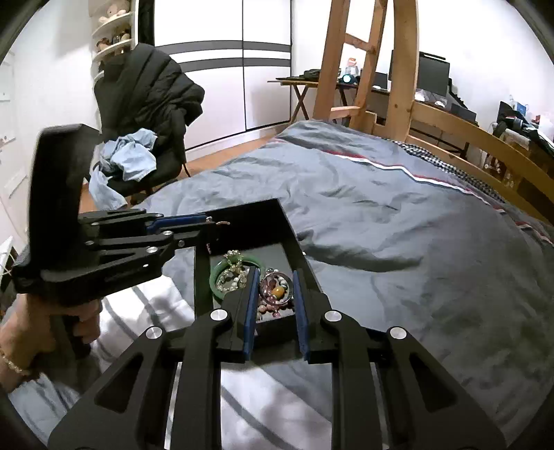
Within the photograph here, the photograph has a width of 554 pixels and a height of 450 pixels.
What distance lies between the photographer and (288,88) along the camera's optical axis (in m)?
2.285

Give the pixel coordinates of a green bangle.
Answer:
[215,277]

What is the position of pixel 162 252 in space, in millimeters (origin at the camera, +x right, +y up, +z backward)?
(-75, -19, -125)

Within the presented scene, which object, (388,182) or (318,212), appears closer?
(318,212)

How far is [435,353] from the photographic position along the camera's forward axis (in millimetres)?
164

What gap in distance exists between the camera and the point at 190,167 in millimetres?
1802

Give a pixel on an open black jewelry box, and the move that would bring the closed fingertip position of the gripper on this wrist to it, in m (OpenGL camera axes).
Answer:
(287, 225), offset (0.012, 0.034, -0.132)

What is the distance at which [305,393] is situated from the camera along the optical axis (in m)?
0.155

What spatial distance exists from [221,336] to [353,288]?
0.696ft

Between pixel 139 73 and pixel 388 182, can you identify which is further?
pixel 139 73

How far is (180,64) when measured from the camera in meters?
1.302

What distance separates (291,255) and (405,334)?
210mm

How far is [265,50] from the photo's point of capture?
1776mm

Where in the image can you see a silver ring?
(277, 286)

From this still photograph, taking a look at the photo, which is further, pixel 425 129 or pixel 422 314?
pixel 425 129

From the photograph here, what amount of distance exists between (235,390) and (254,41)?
254.2 centimetres

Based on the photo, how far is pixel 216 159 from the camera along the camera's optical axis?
6.240ft

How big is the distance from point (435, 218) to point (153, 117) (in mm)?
1311

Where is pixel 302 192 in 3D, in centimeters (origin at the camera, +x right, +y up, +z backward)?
(4.6, 5.5, -38.3)

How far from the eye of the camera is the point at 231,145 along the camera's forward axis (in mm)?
2147

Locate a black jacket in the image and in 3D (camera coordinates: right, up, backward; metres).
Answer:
[145,93], at (-0.728, 0.718, -0.856)
